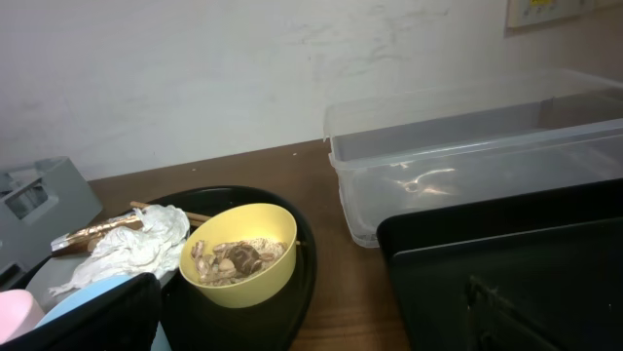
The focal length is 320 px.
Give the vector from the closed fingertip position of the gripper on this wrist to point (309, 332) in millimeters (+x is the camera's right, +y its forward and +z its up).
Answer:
(0, 175, -101)

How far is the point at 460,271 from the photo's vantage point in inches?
11.43

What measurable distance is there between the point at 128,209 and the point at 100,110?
216 millimetres

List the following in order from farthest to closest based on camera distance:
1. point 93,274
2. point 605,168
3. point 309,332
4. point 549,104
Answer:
point 549,104 > point 93,274 > point 605,168 > point 309,332

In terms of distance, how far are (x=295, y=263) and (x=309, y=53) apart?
14.74 inches

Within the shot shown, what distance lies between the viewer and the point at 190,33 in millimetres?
532

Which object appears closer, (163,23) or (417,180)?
(417,180)

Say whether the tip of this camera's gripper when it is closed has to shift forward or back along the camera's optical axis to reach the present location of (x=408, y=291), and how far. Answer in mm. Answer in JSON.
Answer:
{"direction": "forward", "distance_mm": 190}

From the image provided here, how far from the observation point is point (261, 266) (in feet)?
1.022

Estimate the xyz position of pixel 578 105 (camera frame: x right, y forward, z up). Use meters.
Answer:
(0.348, 0.403, 0.089)

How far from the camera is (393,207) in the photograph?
31.9cm

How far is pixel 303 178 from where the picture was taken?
1.649ft

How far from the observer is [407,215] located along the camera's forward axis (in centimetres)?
30.8

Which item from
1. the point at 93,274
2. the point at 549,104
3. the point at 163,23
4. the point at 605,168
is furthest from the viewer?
the point at 163,23

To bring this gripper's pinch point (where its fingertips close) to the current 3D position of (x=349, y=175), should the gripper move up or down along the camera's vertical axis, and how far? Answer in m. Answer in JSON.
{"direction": "up", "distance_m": 0.035}

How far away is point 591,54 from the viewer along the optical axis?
54.5 cm

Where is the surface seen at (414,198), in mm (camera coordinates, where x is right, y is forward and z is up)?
(104, 312, -23)

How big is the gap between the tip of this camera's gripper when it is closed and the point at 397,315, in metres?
0.208

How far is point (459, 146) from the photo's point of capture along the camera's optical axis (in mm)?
282

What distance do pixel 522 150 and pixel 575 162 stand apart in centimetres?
5.8

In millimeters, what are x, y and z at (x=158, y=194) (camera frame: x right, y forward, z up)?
(-264, 552, -34)

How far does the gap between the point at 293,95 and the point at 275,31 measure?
0.365 ft

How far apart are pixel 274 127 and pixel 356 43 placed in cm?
21.4

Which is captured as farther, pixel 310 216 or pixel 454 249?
pixel 310 216

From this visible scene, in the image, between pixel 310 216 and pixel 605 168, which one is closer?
pixel 605 168

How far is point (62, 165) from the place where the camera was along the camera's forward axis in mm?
484

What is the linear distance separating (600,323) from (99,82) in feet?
2.422
